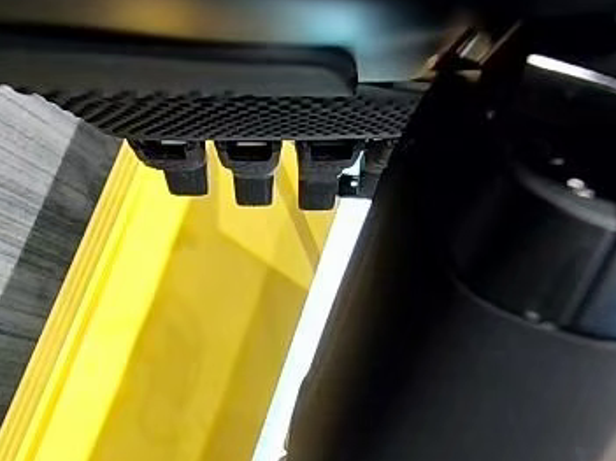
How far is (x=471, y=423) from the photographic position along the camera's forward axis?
0.063 metres

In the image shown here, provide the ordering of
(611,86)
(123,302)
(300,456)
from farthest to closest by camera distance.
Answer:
1. (123,302)
2. (300,456)
3. (611,86)

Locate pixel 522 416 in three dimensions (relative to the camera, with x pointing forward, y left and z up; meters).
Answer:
(0.060, -0.024, -0.021)

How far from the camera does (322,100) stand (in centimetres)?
8.5

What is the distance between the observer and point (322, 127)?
101 millimetres

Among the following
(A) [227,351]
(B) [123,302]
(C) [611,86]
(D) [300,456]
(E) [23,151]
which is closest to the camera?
(C) [611,86]

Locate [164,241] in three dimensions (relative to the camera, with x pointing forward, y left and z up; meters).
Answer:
(0.628, 0.172, -0.013)

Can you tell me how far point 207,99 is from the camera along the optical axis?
3.18 inches

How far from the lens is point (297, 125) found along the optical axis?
0.323 feet

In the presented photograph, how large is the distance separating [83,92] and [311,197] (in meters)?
0.111

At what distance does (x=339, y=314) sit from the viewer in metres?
0.075

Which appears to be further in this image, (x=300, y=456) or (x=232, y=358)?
(x=232, y=358)

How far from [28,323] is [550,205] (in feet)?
2.564

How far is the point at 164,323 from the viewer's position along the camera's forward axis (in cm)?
65.6

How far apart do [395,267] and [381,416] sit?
0.80 inches

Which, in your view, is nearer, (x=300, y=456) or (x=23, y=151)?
(x=300, y=456)

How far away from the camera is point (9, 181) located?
2.143ft

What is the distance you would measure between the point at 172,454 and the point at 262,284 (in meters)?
0.268

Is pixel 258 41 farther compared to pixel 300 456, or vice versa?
pixel 300 456

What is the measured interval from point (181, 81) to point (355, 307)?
3.7 cm

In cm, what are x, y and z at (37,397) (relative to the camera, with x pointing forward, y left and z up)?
(54.4, 28.3, -17.5)

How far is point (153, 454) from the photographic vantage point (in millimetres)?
687

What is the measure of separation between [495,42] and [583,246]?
0.074 ft
